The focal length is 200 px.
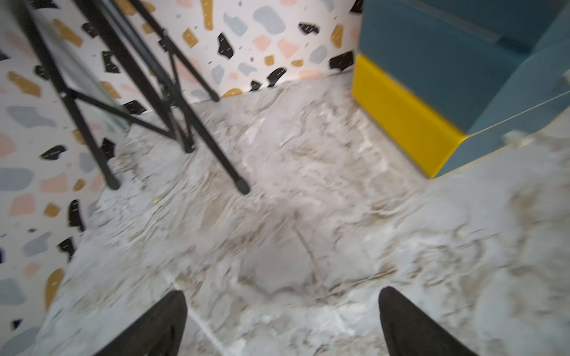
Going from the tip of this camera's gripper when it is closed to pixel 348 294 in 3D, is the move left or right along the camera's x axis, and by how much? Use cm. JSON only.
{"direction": "right", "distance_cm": 7.3}

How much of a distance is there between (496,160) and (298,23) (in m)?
0.38

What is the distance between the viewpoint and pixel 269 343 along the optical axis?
0.20m

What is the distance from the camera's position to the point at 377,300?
0.21 m

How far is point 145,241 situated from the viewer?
28.9 cm

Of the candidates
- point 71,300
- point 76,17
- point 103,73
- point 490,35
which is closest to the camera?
point 490,35

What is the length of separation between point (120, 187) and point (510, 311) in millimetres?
542

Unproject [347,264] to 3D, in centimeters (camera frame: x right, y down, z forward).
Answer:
(7.7, 8.6, 23.3)

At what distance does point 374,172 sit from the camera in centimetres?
29.0

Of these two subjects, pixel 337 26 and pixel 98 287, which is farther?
pixel 337 26

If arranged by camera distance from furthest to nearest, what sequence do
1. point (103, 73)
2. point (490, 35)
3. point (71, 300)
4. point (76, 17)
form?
point (103, 73) → point (76, 17) → point (71, 300) → point (490, 35)

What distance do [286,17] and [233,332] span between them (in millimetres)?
476

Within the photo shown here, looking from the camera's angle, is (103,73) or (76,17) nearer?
(76,17)

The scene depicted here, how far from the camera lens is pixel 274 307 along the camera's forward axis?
0.22 metres

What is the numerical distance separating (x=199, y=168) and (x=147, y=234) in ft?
0.40

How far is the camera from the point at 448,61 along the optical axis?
0.644 feet

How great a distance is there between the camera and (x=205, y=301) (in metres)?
0.23

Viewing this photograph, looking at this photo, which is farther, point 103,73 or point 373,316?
point 103,73

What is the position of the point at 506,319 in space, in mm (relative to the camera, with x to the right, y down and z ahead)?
(213, 117, 187)

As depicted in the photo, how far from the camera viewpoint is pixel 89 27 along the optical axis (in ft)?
1.16

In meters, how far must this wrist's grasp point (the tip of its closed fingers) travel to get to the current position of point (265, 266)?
0.16

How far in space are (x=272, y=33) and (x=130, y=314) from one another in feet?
1.58

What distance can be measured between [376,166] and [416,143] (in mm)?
56

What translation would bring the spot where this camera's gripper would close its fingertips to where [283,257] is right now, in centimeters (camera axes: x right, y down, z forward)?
(0.1, 3.3, 15.3)

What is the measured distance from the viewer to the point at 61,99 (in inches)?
9.47

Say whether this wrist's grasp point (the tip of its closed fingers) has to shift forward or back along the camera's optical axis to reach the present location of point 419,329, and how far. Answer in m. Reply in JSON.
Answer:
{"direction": "back", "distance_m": 0.028}

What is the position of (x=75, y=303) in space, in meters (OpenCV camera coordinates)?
(-0.268, 0.142, 0.258)
